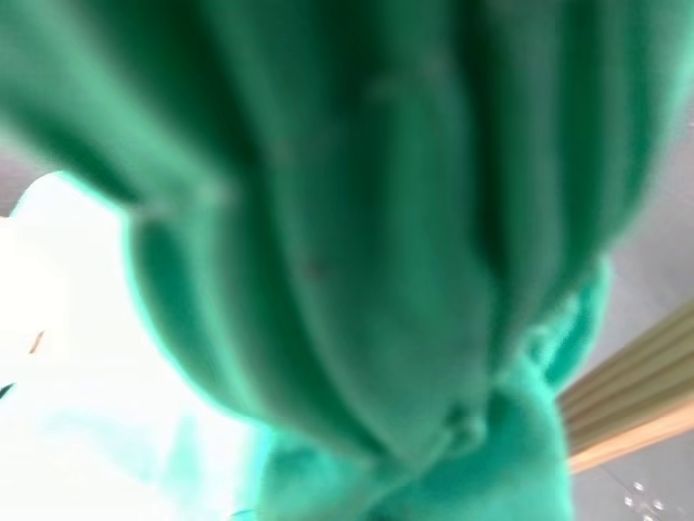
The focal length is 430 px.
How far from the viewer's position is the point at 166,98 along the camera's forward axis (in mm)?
41

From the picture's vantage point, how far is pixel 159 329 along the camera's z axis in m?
0.054

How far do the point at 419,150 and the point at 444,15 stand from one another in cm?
1.4

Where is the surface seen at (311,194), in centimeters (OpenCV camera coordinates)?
(-0.4, -0.7, 4.8)

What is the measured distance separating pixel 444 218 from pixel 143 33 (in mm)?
38

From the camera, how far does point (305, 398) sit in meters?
0.058

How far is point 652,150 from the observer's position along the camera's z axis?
0.060m

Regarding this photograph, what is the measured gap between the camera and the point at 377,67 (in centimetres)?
4.3

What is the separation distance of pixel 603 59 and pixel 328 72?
0.100 feet

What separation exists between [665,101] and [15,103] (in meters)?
0.080

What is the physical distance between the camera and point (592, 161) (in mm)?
52

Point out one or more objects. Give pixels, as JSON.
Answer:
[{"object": "gathered shorts", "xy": [358, 271]}]

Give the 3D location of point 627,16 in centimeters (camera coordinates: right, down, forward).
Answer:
(3.1, -2.7, 4.6)

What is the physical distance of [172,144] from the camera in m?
0.043

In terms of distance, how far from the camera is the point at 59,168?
4.7 centimetres
